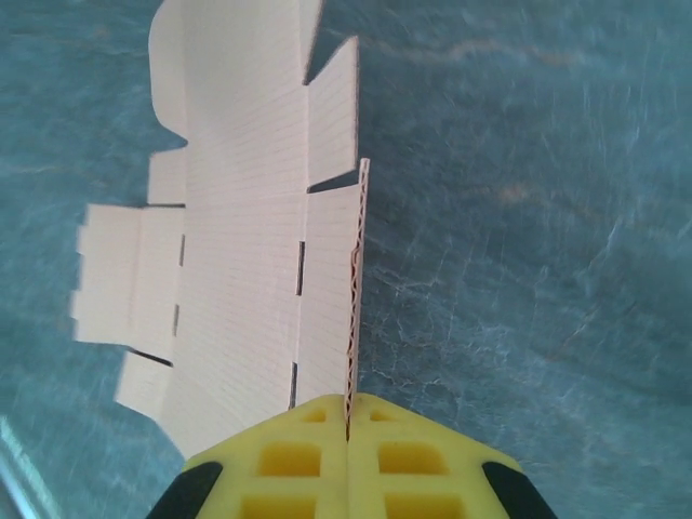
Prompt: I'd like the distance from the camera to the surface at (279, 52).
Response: 6.5 in.

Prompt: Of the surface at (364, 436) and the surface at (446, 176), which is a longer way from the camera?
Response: The surface at (446, 176).

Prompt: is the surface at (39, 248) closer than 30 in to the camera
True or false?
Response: True.

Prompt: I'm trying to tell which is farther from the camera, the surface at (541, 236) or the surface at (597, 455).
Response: The surface at (541, 236).

